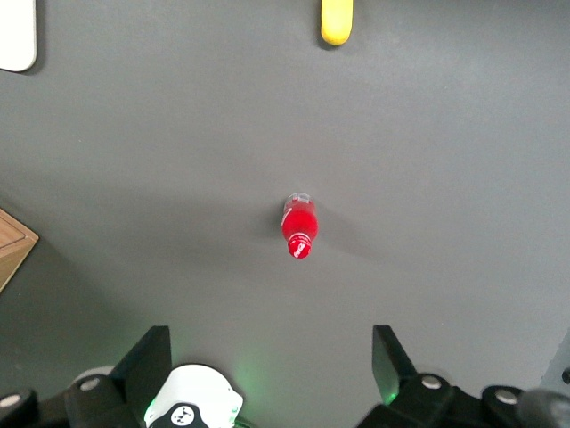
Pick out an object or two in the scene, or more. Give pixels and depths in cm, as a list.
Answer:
- coke bottle (299,227): 44.1 cm
- tray (17,37): 50.7 cm

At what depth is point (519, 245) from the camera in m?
0.60

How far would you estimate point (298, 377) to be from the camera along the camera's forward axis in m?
0.69

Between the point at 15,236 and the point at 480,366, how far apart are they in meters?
0.88

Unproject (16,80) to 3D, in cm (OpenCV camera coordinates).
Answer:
(-42.3, -20.8, 52.8)

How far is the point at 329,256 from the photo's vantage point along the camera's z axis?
0.61 m

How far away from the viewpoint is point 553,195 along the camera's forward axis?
57.5 centimetres

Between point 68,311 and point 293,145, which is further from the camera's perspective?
point 68,311

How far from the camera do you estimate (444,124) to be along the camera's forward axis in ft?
1.78

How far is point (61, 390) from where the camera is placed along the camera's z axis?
699mm

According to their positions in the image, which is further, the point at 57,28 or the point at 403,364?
the point at 57,28

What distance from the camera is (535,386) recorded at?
2.263 ft

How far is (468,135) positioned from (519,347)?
0.43 metres

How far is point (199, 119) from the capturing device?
543 millimetres

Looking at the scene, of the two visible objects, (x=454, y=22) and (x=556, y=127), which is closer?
(x=454, y=22)

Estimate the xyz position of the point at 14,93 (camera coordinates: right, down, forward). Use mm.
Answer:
(-430, -190, 533)

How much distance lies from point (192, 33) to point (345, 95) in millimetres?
247

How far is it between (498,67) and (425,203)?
0.763 feet
